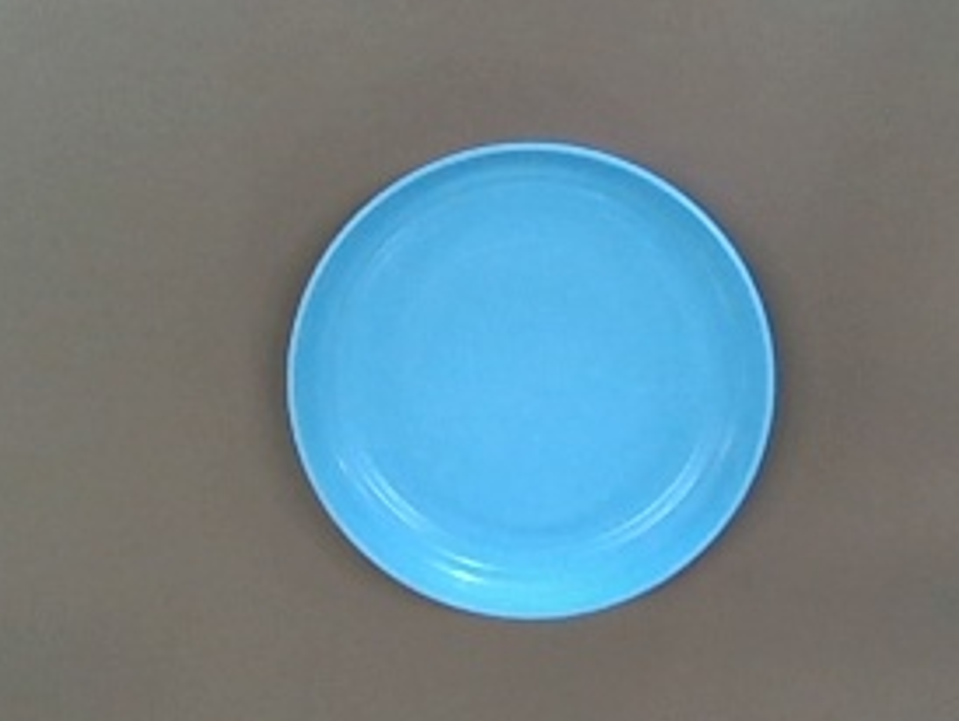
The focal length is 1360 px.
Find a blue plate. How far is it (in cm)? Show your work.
Pixel: (533, 337)
Opposite edges: (292, 381), (771, 381)
Apparent size = 771 - 292 = 479 px
Actual size: about 20.0 cm
Distance = focal length * actual size / apparent size = 1360 * 20.0 / 479 = 56.8 cm
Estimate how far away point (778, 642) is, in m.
0.609
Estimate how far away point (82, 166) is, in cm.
56.3
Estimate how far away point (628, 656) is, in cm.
61.0
